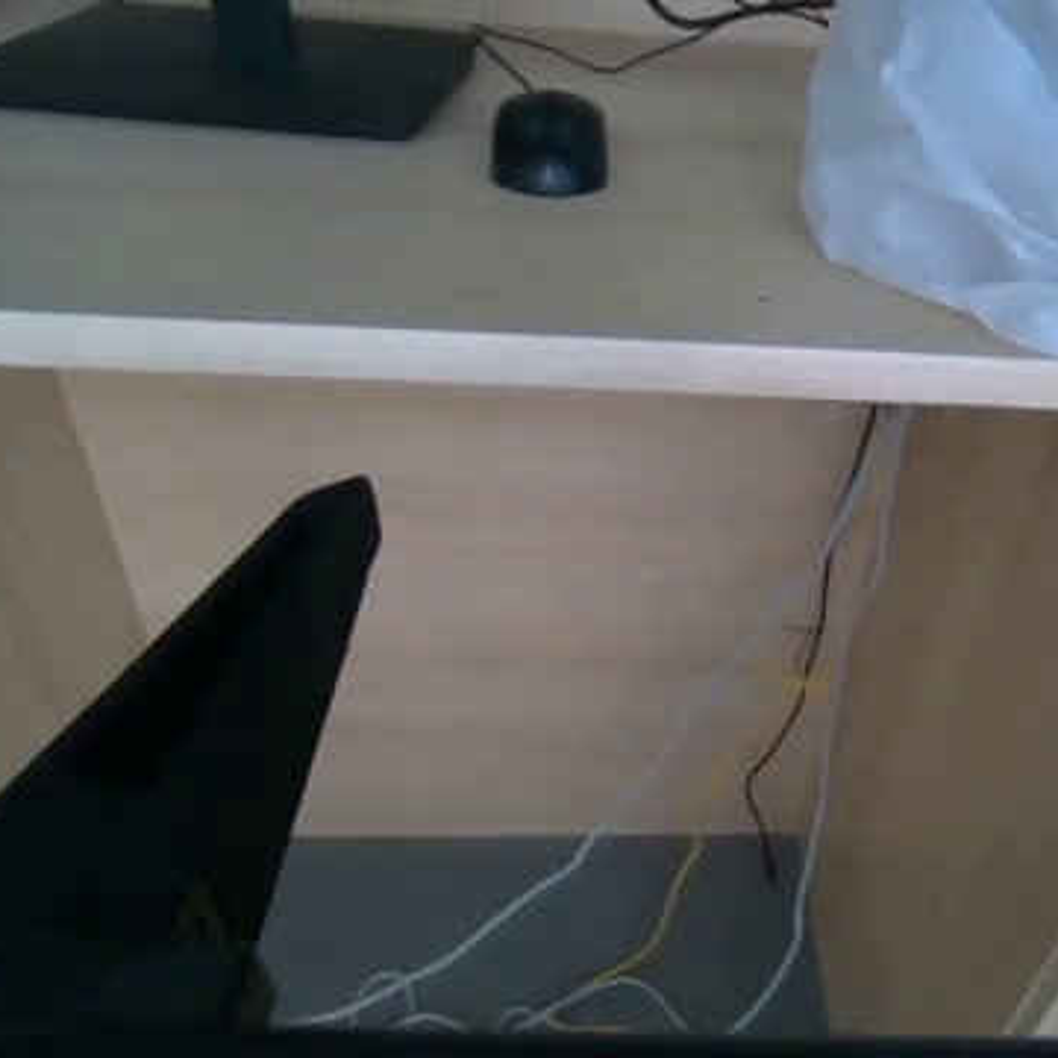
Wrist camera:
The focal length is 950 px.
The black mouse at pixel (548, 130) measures 5 cm across.
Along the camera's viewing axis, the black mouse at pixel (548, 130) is 40 cm out.
